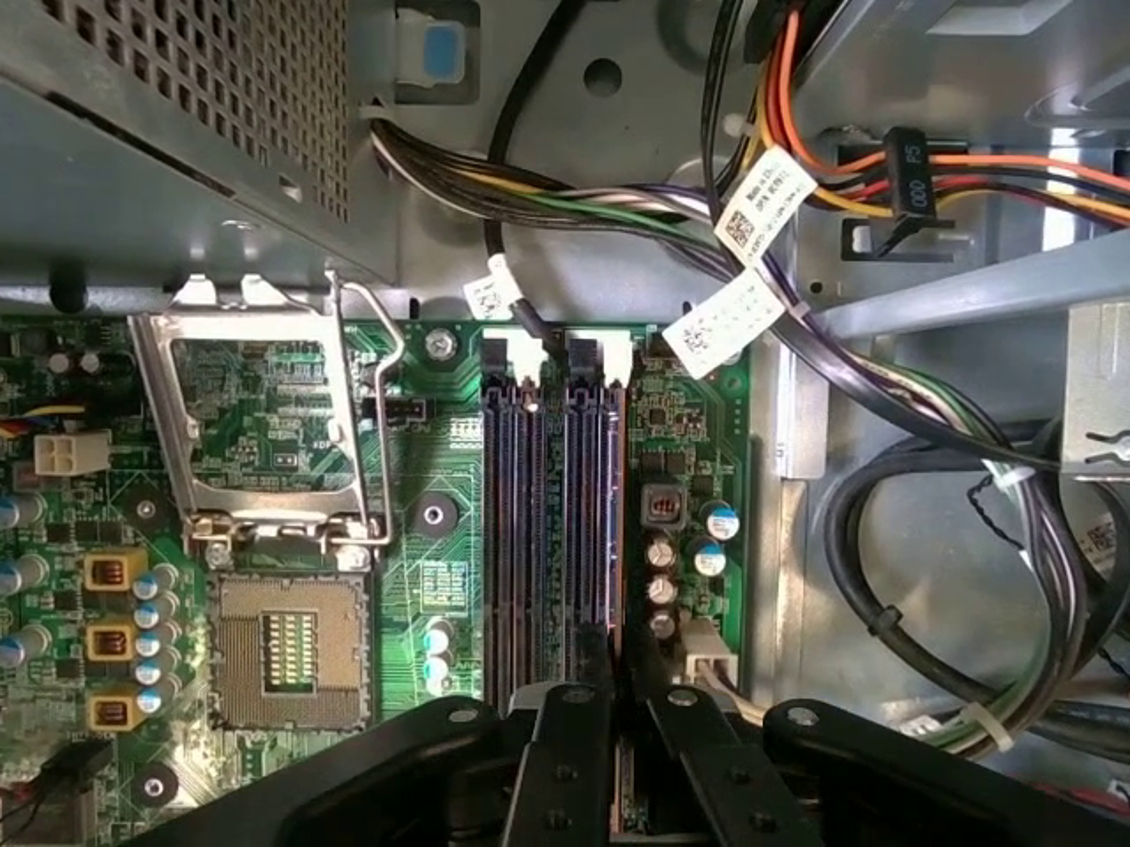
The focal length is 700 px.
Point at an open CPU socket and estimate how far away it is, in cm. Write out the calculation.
Pixel: (285, 655)
Edge pixels: (212, 652), (368, 652)
Size in the image = 368 - 212 = 156 px
True size: about 4.1 cm
Distance = focal length * true size / size in the image = 700 * 4.1 / 156 = 18.4 cm
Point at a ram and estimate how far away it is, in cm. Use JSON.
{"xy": [618, 532], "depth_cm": 16.6}
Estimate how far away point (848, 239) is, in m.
0.178
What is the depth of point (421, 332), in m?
0.177
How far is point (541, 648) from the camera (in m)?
0.171
